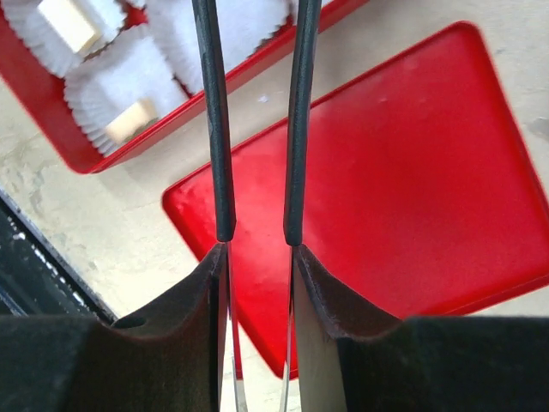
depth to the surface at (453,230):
11 inches
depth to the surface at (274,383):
13 inches
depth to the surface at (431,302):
12 inches
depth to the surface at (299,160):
5 inches
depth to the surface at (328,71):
10 inches
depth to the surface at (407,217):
11 inches
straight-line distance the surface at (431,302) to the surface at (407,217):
3 inches
